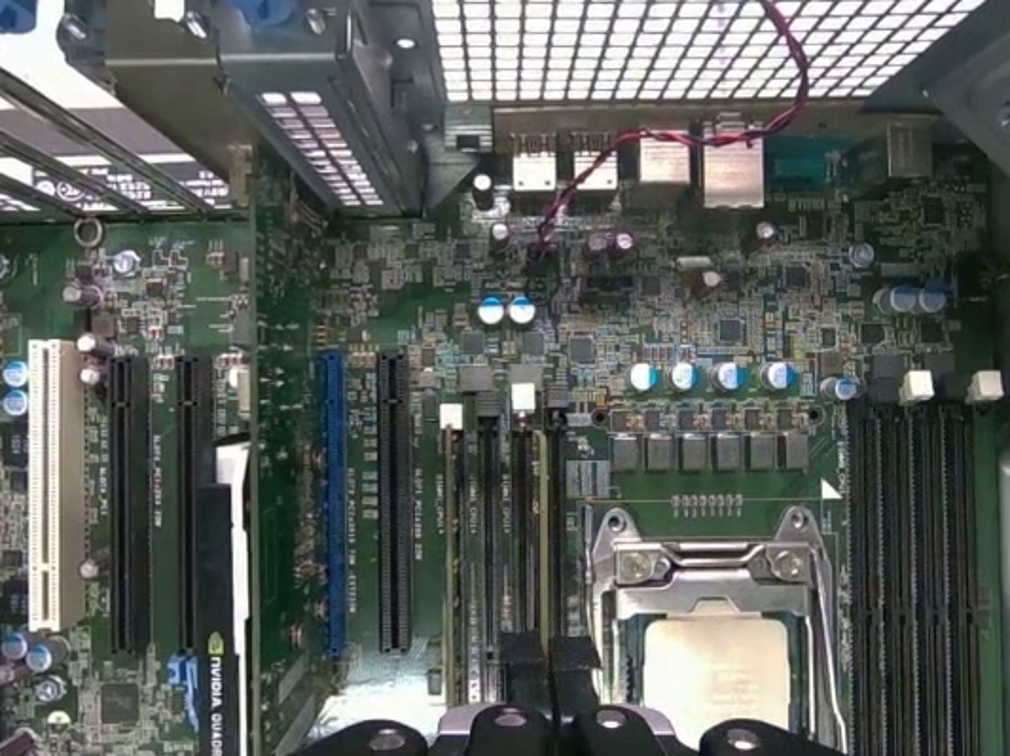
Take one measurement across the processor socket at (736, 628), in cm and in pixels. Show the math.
Physical span ≈ 7.4 cm
Opposite edges: (590, 628), (834, 628)
Span in pixels = 834 − 590 = 244 px
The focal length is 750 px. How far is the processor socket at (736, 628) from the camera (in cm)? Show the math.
Depth = focal length × physical span ÷ span in pixels = 750 × 7.4 ÷ 244 = 22.7 cm
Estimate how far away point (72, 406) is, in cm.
22.3
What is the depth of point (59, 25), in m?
0.124
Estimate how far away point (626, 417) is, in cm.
23.1
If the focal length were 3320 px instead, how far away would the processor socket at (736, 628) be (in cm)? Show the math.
Depth = focal length × physical span ÷ span in pixels = 3320 × 7.4 ÷ 244 = 100.7 cm
